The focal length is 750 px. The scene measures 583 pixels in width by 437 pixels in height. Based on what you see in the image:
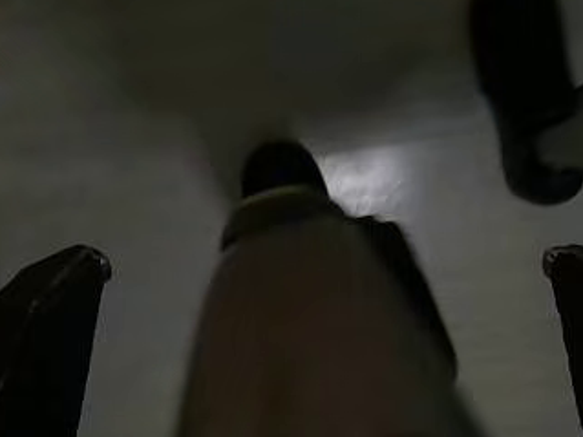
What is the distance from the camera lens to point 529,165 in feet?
1.94

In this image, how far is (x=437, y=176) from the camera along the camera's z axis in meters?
0.61

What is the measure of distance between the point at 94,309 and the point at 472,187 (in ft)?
1.77

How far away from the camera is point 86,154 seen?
59.5cm

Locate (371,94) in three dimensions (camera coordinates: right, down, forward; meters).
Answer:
(0.064, -0.099, 0.593)

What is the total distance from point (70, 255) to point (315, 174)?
1.589 feet

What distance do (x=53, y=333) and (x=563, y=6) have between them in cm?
57.7

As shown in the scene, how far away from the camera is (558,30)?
575mm

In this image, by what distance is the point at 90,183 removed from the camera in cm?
60.5

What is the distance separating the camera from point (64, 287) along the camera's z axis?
0.10 meters

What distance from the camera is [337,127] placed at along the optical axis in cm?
59.8

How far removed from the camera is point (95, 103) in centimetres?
57.9

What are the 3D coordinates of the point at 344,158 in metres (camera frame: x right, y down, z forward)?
(0.043, -0.049, 0.604)

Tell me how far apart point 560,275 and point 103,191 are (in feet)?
1.74

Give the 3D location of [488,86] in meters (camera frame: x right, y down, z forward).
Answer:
(0.156, -0.104, 0.590)

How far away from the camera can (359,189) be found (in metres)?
0.61
